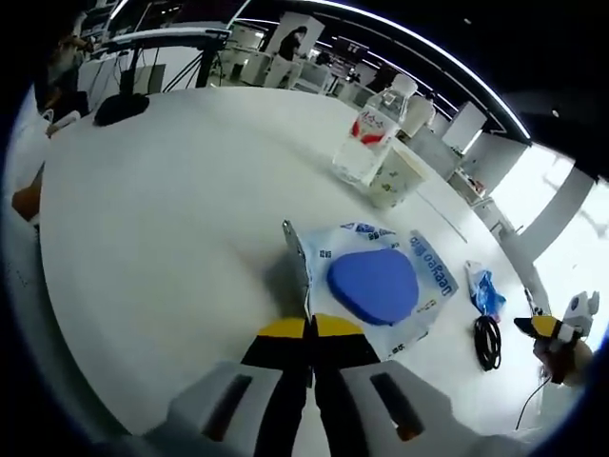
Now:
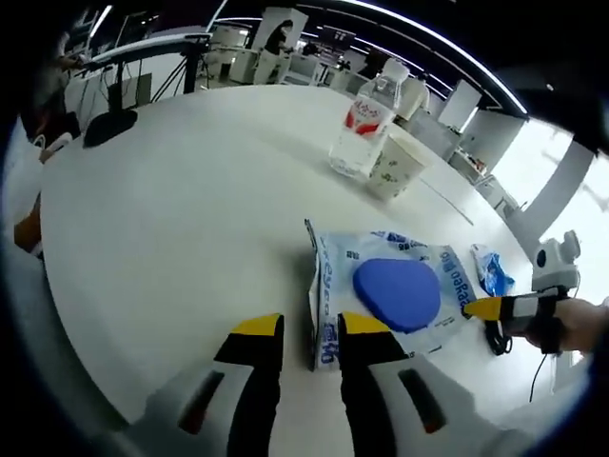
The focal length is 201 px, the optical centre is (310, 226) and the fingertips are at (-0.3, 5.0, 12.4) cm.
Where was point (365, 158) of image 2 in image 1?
[368, 167]
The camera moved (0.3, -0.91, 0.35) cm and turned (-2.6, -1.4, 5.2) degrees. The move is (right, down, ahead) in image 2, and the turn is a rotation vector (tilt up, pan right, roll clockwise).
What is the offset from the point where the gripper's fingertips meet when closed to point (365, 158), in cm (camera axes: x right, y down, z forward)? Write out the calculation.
Same point in image 1: (368, 167)
Lens distortion: small
Without the rotation = (368, 167) rotated by (2.6, 1.4, -5.2) degrees = (368, 151)
Parallax in y = 151 - 158 = -7 px, too small to triangulate
Estimated depth ~ 25.7 cm
Right of the camera ~ 7.5 cm
Down from the camera ~ -9.3 cm
Offset = (right, down, depth) - fingertips = (7.5, -9.3, 25.7) - (-0.3, 5.0, 12.4) = (7.8, -14.3, 13.3) cm
If I closed now, would that point be between the fingertips? no
